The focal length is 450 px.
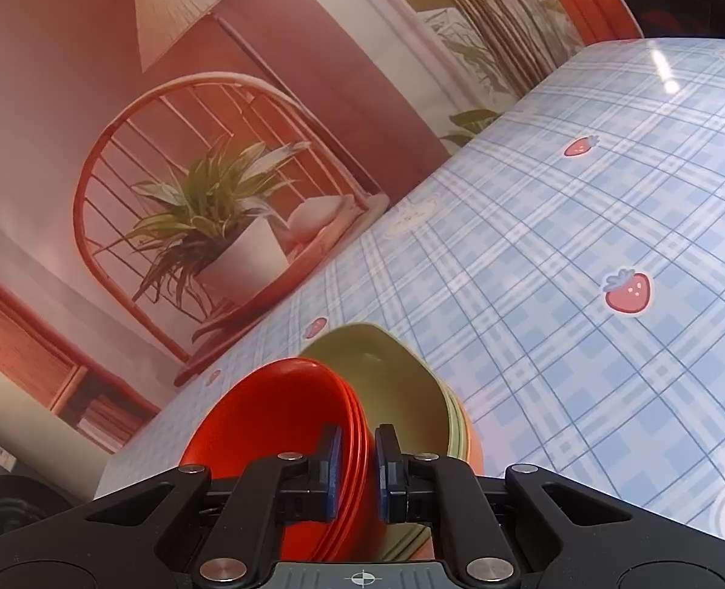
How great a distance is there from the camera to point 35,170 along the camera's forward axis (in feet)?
1.743

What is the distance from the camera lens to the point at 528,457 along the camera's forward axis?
17.5 centimetres

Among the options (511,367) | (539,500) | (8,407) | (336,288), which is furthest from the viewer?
(8,407)

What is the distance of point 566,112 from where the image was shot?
35.5cm

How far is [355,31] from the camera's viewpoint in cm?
53.2

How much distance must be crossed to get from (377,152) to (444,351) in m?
0.429

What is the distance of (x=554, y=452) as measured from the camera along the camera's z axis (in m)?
0.168

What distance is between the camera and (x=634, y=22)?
1.689 ft

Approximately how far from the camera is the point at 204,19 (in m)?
0.487

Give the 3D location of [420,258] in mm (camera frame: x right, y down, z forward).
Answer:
(46, -29, 359)

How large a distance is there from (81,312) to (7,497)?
937 millimetres

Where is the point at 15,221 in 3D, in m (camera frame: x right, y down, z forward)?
(-0.545, -0.129, 0.557)

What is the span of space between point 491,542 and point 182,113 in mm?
618

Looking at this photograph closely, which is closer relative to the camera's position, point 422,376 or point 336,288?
point 422,376

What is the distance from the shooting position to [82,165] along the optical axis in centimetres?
54.5

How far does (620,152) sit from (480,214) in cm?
12.0

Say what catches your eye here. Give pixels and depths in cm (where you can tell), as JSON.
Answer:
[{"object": "red bowls", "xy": [281, 423], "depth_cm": 18.3}, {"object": "green plates", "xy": [397, 380]}]
